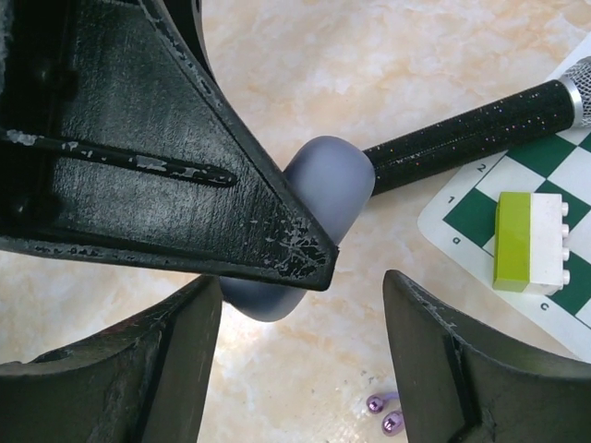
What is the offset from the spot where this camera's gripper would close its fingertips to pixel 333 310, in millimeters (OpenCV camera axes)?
(28, 50, 170)

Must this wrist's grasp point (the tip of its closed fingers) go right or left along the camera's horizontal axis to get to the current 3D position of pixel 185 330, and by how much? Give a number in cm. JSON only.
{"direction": "left", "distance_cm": 3.1}

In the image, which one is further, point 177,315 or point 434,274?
point 434,274

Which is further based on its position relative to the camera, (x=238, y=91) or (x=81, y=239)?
(x=238, y=91)

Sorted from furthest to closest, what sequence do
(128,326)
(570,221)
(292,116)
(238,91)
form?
(238,91) > (292,116) > (570,221) > (128,326)

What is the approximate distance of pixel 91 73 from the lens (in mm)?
93

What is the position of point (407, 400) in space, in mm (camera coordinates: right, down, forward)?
(32, 51, 112)

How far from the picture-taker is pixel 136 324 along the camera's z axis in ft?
0.31

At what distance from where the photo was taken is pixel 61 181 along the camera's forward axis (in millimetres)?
95

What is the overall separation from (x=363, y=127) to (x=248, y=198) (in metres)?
0.30

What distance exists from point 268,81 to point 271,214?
371mm

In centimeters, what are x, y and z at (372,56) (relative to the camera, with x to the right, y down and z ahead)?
(7.8, -16.7, 40.1)

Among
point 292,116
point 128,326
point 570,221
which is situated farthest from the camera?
point 292,116

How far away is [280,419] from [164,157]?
10.45 inches

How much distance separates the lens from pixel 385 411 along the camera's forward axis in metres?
0.28

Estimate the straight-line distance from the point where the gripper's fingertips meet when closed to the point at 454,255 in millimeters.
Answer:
193

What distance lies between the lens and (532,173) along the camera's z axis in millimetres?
303

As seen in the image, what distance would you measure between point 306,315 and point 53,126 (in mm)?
260

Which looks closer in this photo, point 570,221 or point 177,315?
point 177,315

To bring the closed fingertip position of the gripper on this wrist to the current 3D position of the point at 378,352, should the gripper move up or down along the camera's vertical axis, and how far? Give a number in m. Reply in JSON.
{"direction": "down", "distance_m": 0.076}

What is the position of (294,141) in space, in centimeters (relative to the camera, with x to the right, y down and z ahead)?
(-0.1, -7.9, 39.5)

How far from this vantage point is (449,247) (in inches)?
11.97

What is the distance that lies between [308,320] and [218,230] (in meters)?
0.24

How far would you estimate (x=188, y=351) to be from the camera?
0.11 m

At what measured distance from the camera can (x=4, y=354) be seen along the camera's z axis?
421 mm

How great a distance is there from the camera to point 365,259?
0.33 meters

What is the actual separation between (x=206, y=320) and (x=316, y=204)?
0.168 feet
